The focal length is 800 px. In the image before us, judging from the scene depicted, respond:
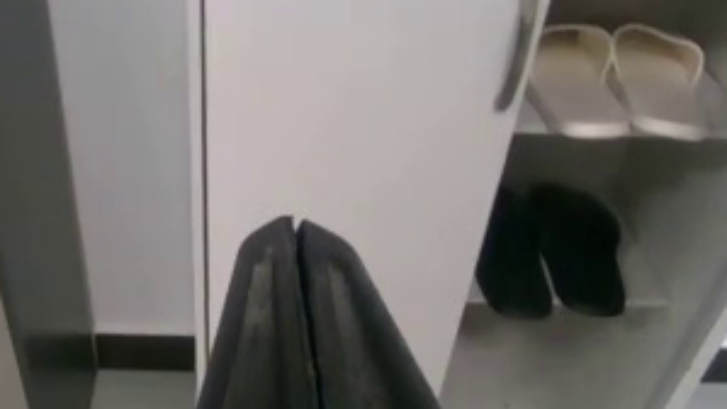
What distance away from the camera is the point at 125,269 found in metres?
0.84

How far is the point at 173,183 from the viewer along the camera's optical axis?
78.6 cm

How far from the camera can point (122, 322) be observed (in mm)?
885

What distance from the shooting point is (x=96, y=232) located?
80.8 centimetres

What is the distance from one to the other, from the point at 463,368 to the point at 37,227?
1.489 ft

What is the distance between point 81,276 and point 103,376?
5.78 inches

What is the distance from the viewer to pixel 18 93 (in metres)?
0.59

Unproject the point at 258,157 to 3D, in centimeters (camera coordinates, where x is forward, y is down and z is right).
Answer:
(52.4, -3.1, -7.2)

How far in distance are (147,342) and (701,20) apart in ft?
2.10

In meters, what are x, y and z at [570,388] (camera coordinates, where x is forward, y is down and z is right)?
(0.831, 0.189, 0.206)

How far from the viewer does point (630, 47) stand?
704 mm

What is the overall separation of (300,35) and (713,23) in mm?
375

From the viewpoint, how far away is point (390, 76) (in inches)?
19.77

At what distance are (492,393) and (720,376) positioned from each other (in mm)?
367

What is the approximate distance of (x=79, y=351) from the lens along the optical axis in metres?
0.81

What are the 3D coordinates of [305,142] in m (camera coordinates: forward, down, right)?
(0.521, -0.040, -0.041)

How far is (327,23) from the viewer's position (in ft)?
1.56

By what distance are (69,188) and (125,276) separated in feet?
0.47
